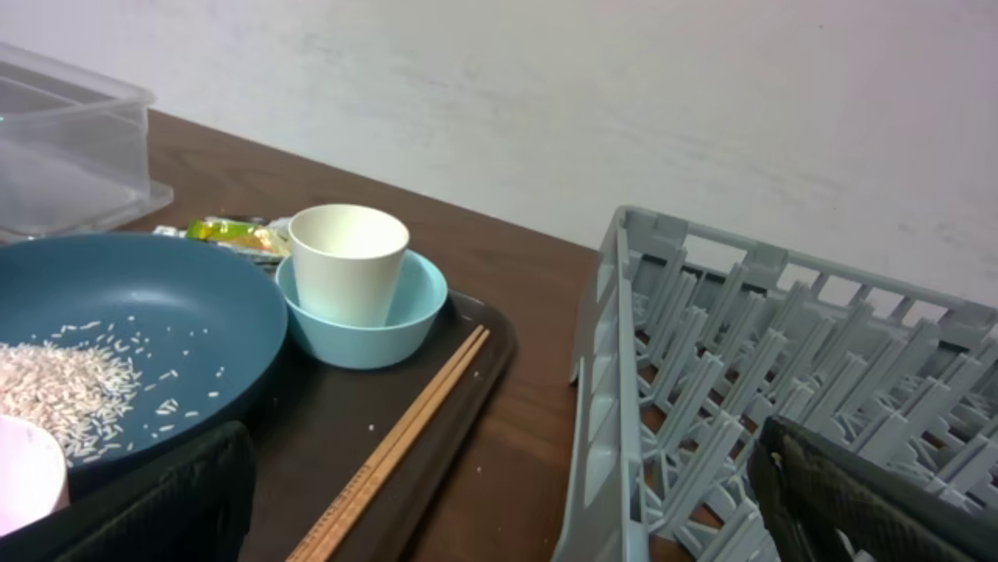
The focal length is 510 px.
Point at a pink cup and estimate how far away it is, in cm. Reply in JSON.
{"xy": [33, 461], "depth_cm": 16.0}
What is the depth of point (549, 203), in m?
0.614
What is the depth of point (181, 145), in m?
0.615
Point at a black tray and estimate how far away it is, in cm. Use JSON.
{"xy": [323, 416], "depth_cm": 30.7}
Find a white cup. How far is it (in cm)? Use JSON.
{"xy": [348, 236], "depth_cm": 34.9}
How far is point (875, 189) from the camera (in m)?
0.515
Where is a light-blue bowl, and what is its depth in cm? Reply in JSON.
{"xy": [345, 345], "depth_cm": 33.0}
